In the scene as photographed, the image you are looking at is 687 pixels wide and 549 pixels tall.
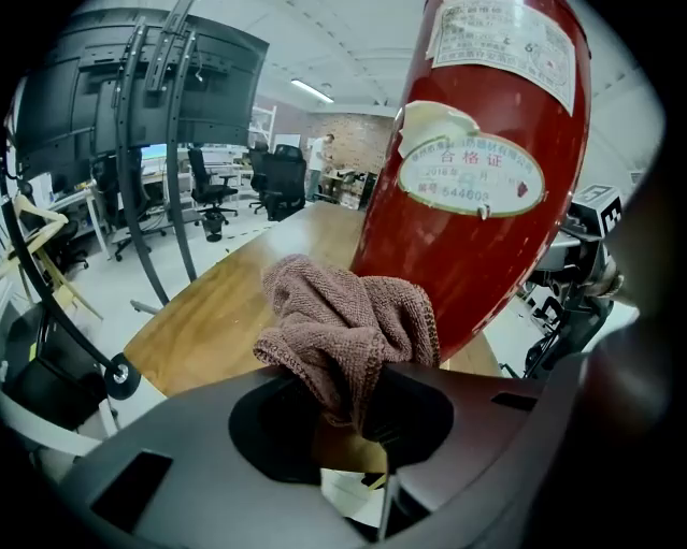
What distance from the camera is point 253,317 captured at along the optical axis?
0.207m

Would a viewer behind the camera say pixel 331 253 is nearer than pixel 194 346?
No

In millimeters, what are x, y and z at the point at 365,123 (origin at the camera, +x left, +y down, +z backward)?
(-533, -3522, -2904)

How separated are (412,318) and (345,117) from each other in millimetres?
4861

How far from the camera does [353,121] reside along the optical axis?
9.821ft

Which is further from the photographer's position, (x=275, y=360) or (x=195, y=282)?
(x=195, y=282)

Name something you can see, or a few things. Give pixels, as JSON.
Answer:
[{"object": "red cylinder", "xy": [482, 184]}, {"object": "bunched brown cloth", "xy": [349, 327]}]

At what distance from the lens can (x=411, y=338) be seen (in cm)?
8.6

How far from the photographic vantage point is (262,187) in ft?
6.991

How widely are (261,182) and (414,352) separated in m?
2.770

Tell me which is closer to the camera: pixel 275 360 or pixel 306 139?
pixel 275 360

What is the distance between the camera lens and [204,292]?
0.682 feet

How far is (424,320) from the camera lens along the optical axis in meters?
0.082

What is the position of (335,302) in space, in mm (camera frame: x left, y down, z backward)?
(4, 15, -87)

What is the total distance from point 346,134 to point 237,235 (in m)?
3.588

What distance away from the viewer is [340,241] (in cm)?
48.7

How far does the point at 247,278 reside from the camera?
0.259m

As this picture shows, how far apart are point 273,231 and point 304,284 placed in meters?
0.396
